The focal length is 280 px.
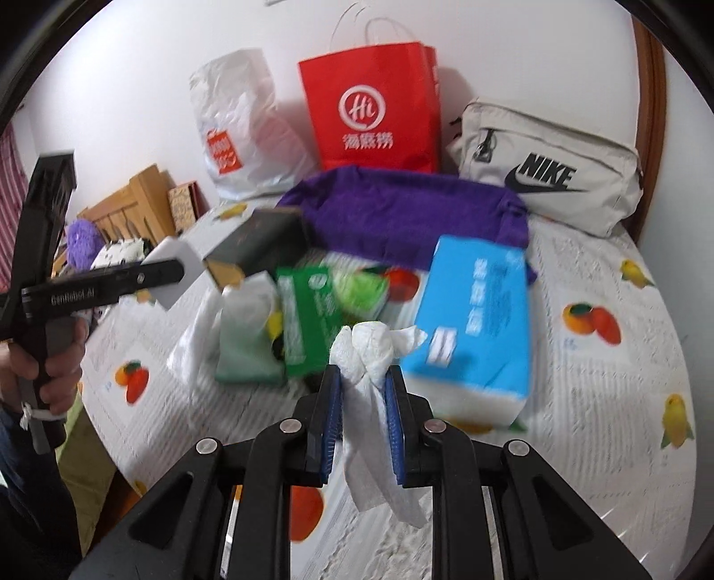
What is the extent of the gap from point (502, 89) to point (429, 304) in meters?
0.513

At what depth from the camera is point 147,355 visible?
0.887 feet

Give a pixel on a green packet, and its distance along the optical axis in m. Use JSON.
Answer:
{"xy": [308, 326], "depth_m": 0.223}

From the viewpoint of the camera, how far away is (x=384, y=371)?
11.4 cm

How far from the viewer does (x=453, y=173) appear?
0.503m

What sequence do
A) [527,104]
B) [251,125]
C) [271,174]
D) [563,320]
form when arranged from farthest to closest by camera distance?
1. [271,174]
2. [251,125]
3. [527,104]
4. [563,320]

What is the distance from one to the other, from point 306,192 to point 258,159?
13.9 centimetres

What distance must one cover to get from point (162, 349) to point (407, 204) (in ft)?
1.363

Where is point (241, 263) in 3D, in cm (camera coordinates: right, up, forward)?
(-12.8, 4.3, 26.8)

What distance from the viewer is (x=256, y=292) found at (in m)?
0.256

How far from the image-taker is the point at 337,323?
0.759ft

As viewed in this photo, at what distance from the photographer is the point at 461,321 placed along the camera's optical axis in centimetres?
18.1

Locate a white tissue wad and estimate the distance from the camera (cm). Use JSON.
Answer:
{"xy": [373, 353], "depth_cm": 11.7}

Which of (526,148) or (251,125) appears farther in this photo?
(251,125)

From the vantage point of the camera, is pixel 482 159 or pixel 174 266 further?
pixel 482 159

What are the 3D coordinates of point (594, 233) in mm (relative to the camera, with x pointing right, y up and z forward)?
(382, 117, 323)

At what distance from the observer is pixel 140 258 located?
0.954m

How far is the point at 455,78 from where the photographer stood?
38.7 centimetres

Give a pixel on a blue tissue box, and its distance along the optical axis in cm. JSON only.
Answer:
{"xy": [473, 326], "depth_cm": 17.6}

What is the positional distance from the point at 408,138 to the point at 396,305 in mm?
313

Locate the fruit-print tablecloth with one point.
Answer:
[603, 393]
